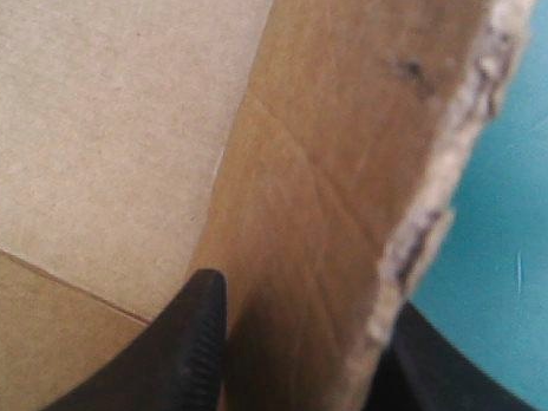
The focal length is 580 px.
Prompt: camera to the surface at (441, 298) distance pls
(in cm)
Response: around 18 cm

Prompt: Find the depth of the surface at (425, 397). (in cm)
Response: around 8 cm

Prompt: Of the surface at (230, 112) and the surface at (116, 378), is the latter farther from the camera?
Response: no

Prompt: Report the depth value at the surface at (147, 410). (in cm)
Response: around 7 cm

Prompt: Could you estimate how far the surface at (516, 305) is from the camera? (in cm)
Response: around 17 cm

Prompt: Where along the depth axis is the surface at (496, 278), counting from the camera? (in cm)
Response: around 17 cm

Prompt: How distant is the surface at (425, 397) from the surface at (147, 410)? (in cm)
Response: around 3 cm

